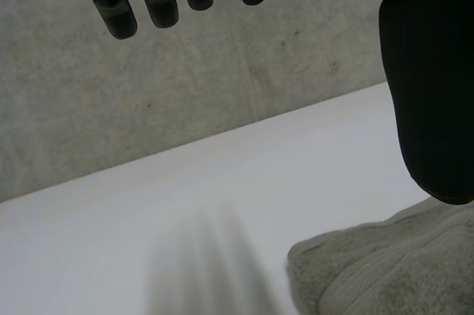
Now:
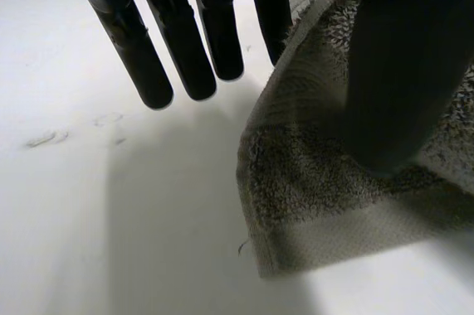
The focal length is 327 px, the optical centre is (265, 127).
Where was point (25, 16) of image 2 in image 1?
[29, 254]
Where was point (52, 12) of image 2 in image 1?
[57, 247]
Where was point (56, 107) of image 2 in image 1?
out of view
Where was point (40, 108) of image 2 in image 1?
out of view
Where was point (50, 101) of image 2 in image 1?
out of view
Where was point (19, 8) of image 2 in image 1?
[25, 242]
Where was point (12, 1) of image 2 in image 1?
[21, 231]
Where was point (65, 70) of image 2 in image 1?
out of view
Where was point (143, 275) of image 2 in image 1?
out of view
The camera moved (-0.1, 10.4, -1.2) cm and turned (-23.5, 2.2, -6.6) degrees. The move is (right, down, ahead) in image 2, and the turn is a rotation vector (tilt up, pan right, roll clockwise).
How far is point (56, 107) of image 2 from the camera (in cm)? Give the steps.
Same point in image 1: out of view, so can't triangulate
Depth ≈ 27.6 cm
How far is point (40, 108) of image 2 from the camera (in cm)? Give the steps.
Same point in image 1: out of view, so can't triangulate
Depth ≈ 27.7 cm
